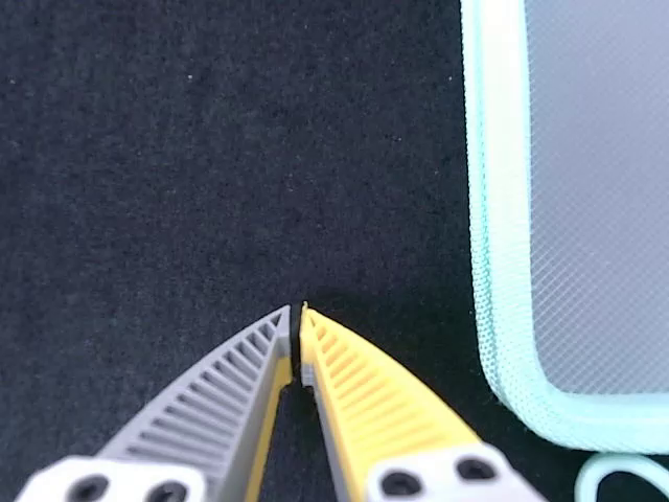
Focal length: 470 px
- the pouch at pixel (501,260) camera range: 14 centimeters
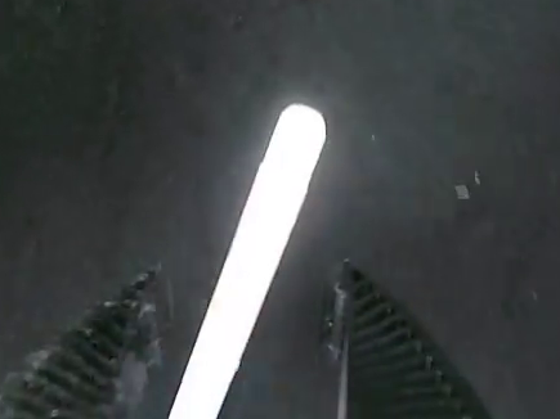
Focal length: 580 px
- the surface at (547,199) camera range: 15 centimeters
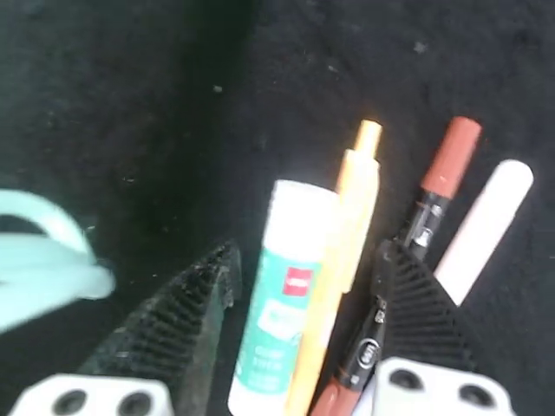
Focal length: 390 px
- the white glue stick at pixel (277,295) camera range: 12 centimeters
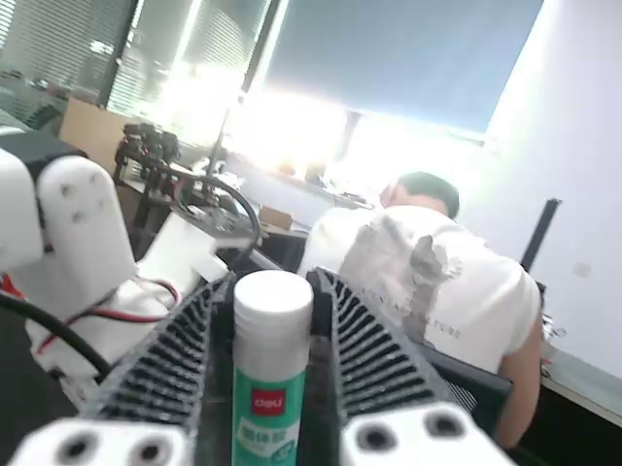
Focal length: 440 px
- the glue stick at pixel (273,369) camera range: 12 centimeters
